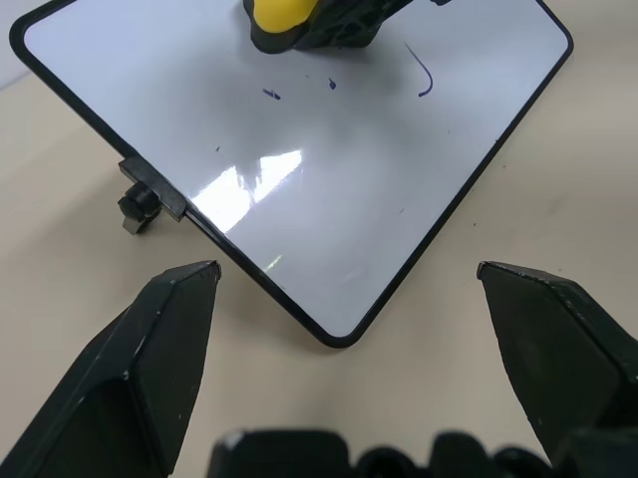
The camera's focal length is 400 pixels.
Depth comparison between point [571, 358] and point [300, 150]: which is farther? point [300, 150]
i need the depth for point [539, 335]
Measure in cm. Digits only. 7.8
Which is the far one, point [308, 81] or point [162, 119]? point [308, 81]
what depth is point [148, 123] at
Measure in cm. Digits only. 14.0
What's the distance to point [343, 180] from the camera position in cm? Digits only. 16.3
